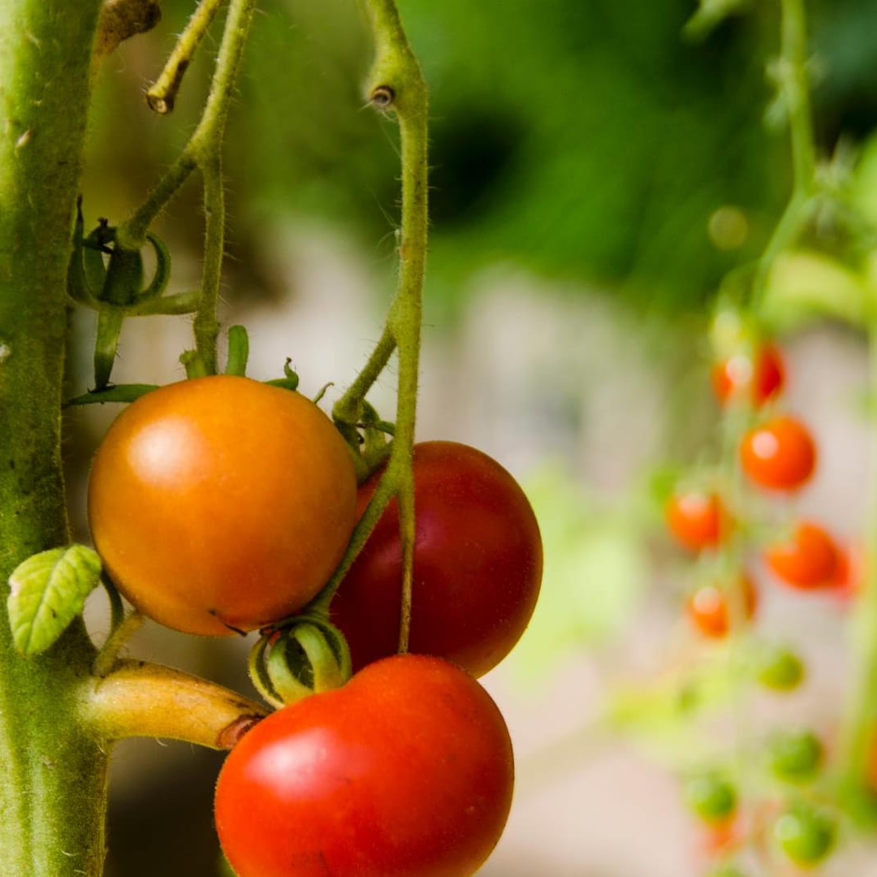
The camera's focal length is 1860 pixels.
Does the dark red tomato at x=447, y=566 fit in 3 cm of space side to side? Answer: no
